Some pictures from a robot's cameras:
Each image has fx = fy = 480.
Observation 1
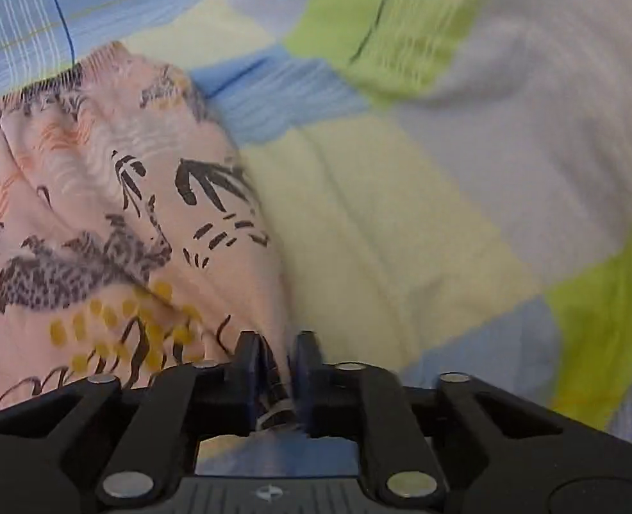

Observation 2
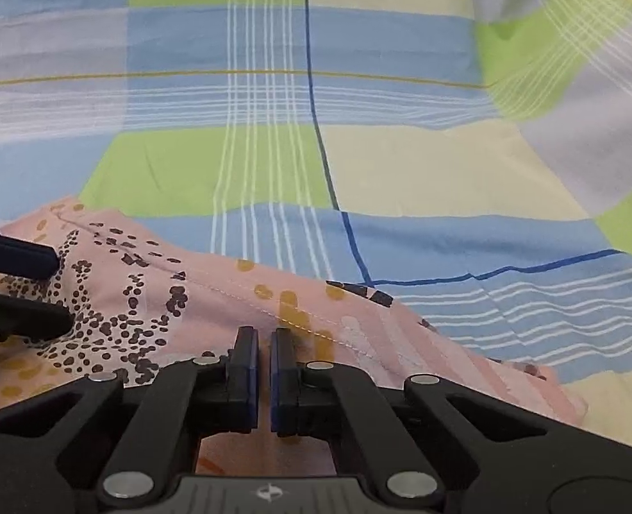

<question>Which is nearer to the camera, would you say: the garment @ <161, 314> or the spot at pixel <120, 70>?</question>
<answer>The garment @ <161, 314> is closer.</answer>
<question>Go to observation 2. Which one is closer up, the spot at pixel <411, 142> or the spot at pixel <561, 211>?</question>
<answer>Looks like the spot at pixel <561, 211>.</answer>
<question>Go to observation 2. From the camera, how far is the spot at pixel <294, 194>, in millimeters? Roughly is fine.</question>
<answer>309 mm from the camera.</answer>
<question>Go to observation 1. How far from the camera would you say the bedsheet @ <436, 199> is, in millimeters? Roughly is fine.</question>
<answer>It's roughly 224 mm from the lens.</answer>
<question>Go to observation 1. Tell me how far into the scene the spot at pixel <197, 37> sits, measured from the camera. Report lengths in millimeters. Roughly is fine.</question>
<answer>385 mm from the camera.</answer>
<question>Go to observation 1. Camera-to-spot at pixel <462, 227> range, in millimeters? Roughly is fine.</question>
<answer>214 mm.</answer>
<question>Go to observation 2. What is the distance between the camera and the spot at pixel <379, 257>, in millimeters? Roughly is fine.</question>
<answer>I'd say 245 mm.</answer>
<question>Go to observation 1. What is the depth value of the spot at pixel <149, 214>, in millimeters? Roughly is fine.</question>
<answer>Roughly 208 mm from the viewpoint.</answer>
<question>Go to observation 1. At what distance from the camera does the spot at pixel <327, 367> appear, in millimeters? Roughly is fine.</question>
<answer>Close to 104 mm.</answer>
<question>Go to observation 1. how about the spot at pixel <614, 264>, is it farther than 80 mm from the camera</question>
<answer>yes</answer>
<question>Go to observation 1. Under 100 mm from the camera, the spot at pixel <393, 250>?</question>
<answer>no</answer>
